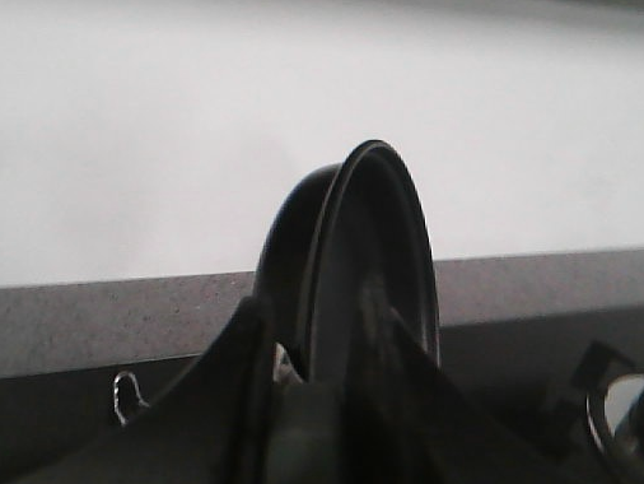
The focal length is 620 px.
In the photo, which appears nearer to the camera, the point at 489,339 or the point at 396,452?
the point at 396,452

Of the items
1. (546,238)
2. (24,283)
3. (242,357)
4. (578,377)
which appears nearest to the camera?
(242,357)

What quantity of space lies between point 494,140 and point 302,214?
515 millimetres

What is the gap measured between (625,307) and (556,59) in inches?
11.33

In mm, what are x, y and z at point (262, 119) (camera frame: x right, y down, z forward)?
(-49, -102, 512)

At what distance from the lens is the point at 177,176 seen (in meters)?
0.51

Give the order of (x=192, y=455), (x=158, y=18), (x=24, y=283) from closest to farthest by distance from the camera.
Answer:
(x=192, y=455)
(x=158, y=18)
(x=24, y=283)

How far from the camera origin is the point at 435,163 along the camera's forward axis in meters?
0.62

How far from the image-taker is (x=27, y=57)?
414 millimetres

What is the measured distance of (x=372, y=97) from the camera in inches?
21.33

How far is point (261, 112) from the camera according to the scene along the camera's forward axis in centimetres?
50.8

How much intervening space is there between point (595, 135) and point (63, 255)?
556mm

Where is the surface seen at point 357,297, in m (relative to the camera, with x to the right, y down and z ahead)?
(0.013, 0.020, 0.230)

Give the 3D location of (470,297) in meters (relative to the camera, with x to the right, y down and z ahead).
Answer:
(0.157, 0.058, 0.664)

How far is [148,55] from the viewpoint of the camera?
44.4cm

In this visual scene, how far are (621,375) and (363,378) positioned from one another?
57.8cm

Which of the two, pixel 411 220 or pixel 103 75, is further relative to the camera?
pixel 103 75

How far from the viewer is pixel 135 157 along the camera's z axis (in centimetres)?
48.8

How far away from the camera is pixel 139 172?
0.50 meters

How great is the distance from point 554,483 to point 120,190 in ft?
1.57

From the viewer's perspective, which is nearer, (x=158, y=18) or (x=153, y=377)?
(x=158, y=18)

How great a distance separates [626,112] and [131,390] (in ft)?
1.90

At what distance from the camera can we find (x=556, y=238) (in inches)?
30.19
